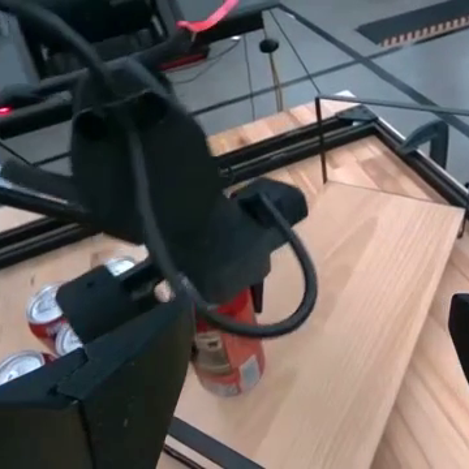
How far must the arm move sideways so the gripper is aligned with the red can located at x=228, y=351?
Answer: left 5.8 cm
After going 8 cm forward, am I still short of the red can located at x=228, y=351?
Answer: yes
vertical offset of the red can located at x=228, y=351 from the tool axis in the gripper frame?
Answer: down 14.8 cm
